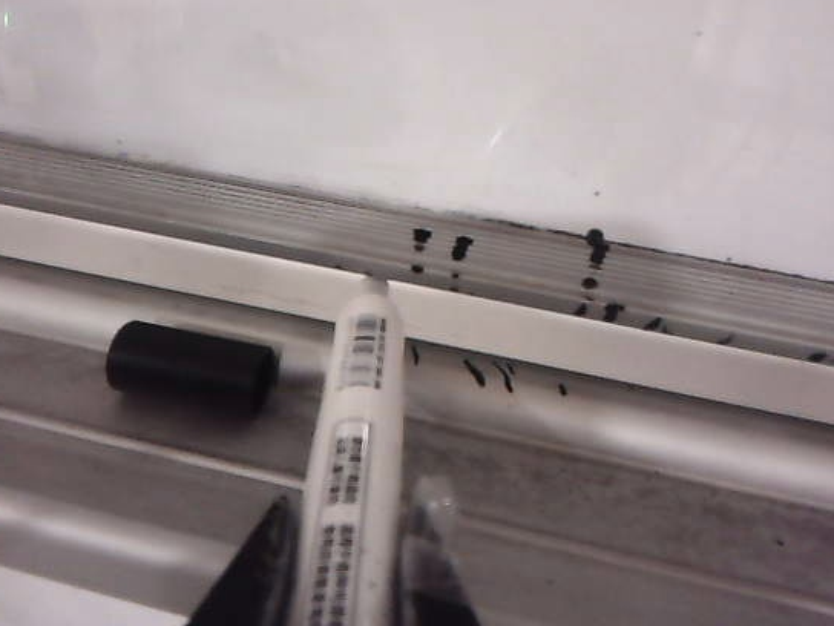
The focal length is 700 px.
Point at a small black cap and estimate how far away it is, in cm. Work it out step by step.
Position in the image: (157, 358)
Edges: (107, 352), (275, 379)
Apparent size = √((275 − 107)² + (379 − 352)²) = 170 px
True size ≈ 3.5 cm
Depth = focal length × true size / apparent size = 700 × 3.5 / 170 = 14.4 cm
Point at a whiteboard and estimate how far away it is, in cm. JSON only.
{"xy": [647, 66], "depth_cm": 12.8}
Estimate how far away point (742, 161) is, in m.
0.133
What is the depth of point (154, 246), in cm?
16.6
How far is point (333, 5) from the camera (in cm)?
13.4
